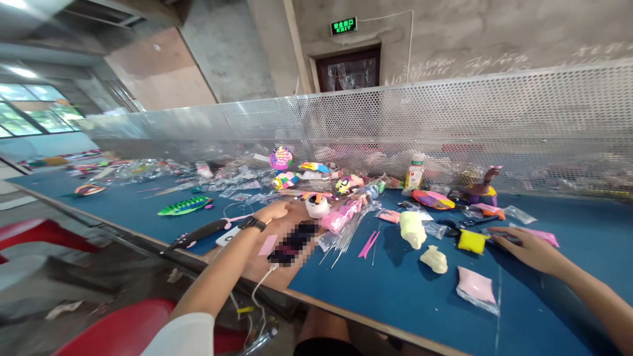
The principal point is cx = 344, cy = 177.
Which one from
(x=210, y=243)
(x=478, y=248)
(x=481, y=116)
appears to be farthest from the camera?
(x=481, y=116)

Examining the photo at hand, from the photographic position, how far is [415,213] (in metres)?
0.453

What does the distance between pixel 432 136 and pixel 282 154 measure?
716 mm

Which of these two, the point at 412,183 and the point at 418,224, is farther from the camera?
the point at 412,183

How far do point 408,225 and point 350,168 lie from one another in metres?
0.458

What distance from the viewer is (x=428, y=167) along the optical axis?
0.749m

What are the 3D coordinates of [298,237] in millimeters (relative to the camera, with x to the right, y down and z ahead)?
(-136, 235, 473)

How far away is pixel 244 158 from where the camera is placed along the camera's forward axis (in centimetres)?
95.6

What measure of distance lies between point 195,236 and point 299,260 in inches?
13.84

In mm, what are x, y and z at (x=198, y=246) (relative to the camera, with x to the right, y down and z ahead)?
(-431, 273, 476)

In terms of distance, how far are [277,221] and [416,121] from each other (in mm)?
743

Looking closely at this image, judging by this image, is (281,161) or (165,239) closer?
(165,239)

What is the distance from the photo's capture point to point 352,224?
0.504 metres

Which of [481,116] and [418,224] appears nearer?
[418,224]

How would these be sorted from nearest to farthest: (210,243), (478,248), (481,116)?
(478,248) → (210,243) → (481,116)

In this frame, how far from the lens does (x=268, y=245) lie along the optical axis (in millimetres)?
454

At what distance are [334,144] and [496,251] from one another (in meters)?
0.695

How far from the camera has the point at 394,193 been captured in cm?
66.0

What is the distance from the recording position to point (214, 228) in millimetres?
523

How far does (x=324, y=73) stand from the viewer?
7.541 feet

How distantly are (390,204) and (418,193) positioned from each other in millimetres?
128

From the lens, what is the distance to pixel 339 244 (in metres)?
0.435

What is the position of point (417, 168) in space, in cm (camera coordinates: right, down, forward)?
(29.7, -4.5, 65.3)
